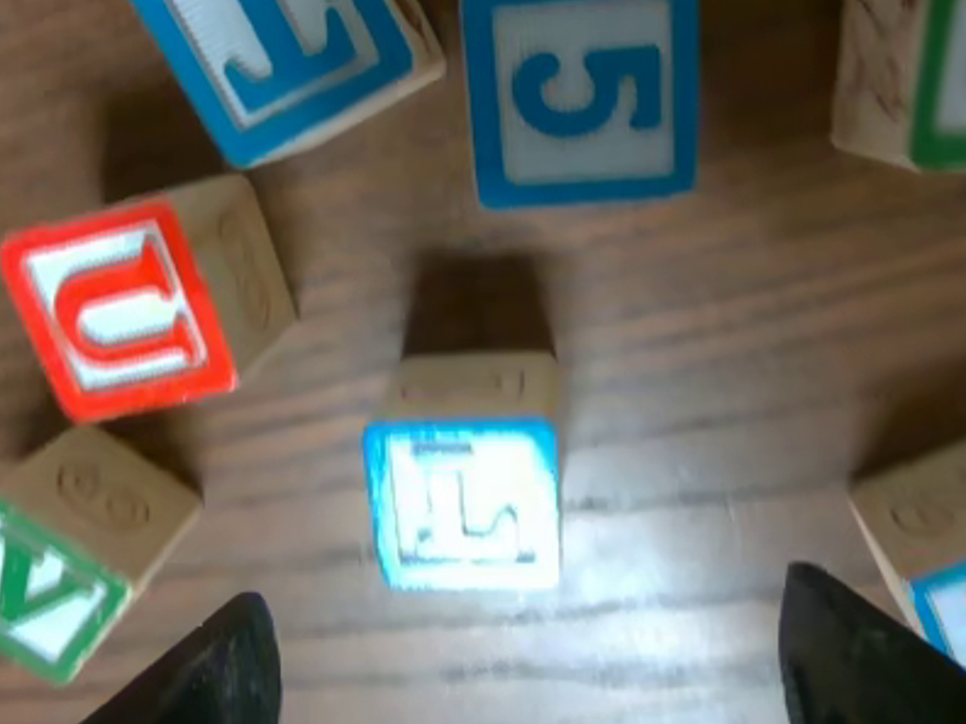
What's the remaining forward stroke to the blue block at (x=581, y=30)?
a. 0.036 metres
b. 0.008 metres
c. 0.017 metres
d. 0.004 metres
a. 0.036 metres
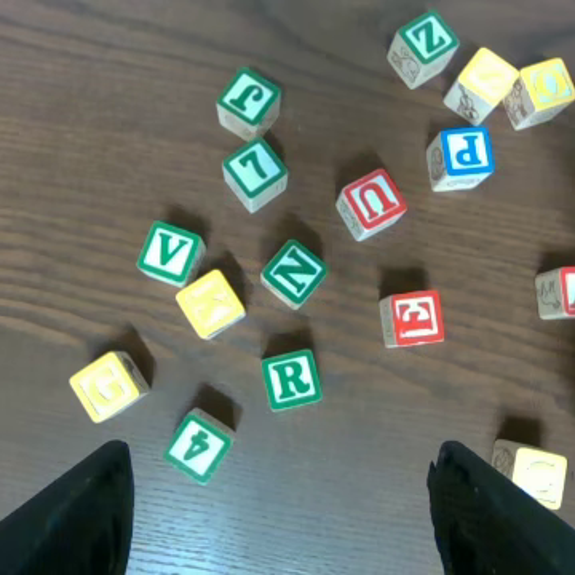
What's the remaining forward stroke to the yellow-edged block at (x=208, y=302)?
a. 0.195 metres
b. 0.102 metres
a. 0.195 metres
